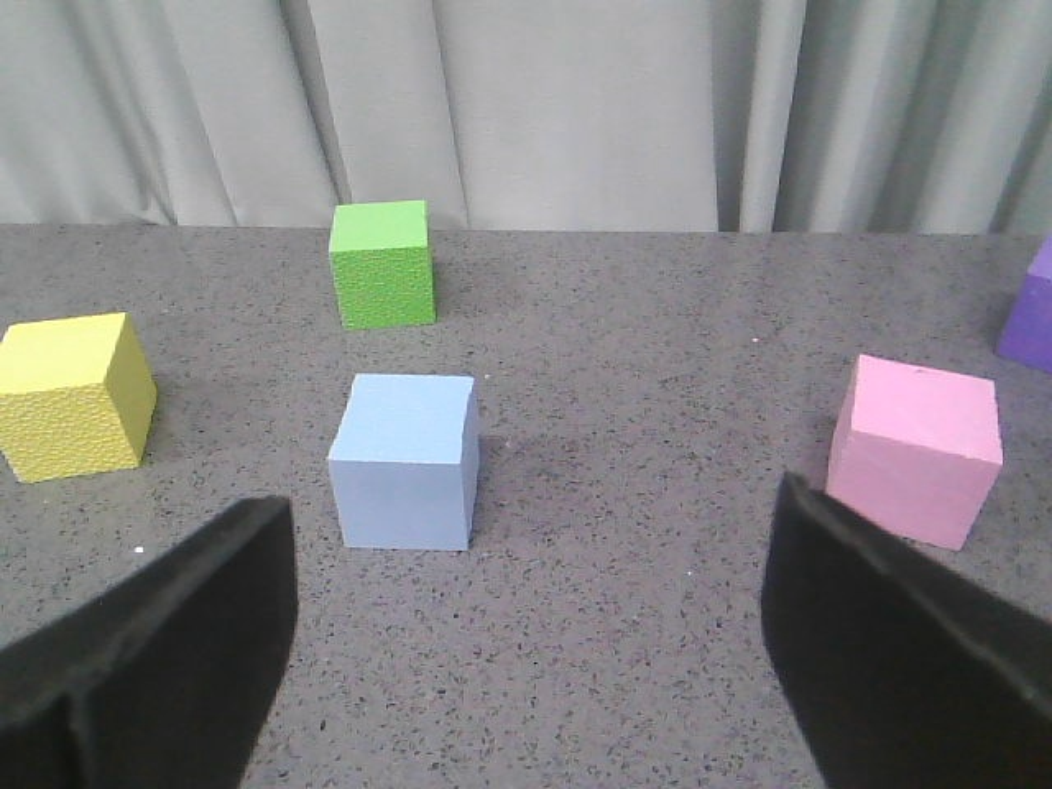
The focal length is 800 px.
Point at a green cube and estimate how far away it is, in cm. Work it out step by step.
Pixel: (382, 265)
Opposite edges: (376, 203), (386, 326)
Size in pixels = sqrt((386 - 376)^2 + (326 - 203)^2) = 123 px
True size ≈ 8.3 cm
Distance from the camera = focal length * true size / size in pixels = 800 * 8.3 / 123 = 54.0 cm
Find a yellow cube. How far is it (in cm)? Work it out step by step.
Pixel: (74, 396)
Opposite edges: (67, 318), (85, 476)
Size in pixels = sqrt((85 - 67)^2 + (476 - 318)^2) = 159 px
True size ≈ 8.6 cm
Distance from the camera = focal length * true size / size in pixels = 800 * 8.6 / 159 = 43.3 cm
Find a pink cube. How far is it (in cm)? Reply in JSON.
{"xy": [916, 449], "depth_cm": 36.0}
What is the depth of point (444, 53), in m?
0.572
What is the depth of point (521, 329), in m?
0.535
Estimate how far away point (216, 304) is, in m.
0.563
